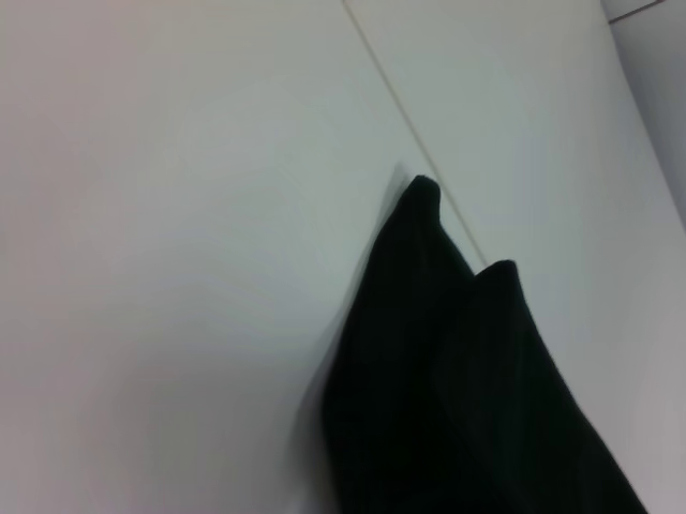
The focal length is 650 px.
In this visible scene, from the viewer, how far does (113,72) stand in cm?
17.1

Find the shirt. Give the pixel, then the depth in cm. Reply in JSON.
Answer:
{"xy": [450, 353], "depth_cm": 25.9}

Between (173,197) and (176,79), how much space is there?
37 millimetres

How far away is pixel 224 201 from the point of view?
0.630ft

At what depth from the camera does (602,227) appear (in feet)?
1.739

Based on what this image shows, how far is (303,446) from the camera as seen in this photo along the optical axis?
0.193 meters

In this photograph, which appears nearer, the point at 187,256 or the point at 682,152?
the point at 187,256

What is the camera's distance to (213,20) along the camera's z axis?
209 mm

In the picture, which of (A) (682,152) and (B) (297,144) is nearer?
(B) (297,144)

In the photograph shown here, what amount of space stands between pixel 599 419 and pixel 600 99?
36.2 cm

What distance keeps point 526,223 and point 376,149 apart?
0.158m

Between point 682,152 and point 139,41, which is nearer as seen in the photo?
point 139,41

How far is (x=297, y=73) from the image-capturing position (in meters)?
0.239

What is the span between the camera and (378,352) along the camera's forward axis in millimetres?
228

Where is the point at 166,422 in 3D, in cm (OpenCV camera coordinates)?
(-4.0, 3.9, 15.7)

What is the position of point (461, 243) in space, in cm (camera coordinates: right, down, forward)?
(6.0, -0.8, 31.4)

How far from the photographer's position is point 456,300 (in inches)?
11.09

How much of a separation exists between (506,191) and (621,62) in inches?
20.31
